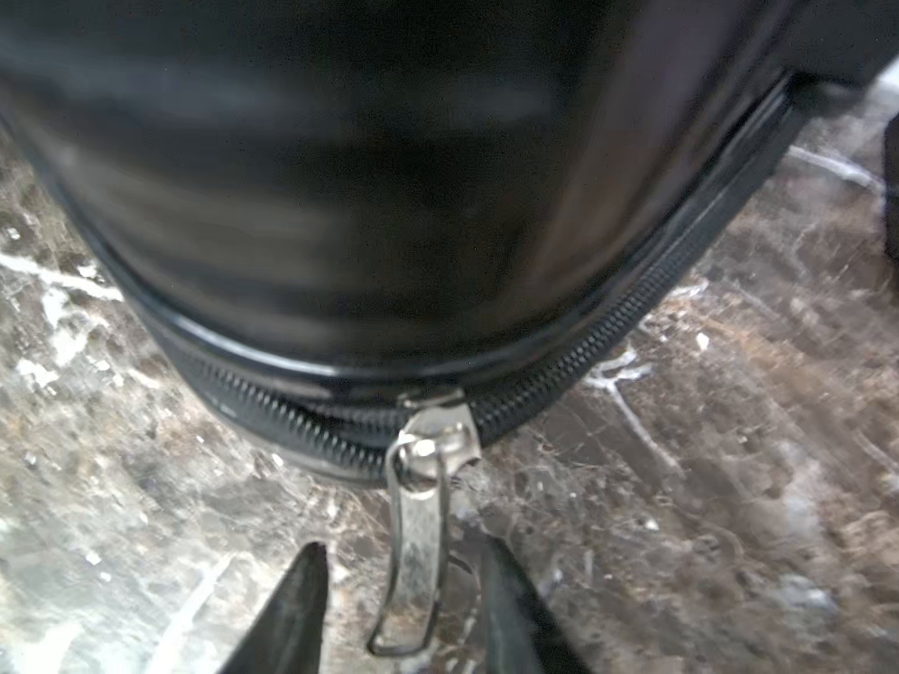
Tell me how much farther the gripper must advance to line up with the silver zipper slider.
Roughly 1.7 centimeters.

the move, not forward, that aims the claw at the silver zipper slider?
Move 0.1 centimeters to the right and 6.0 centimeters down to align with the silver zipper slider.

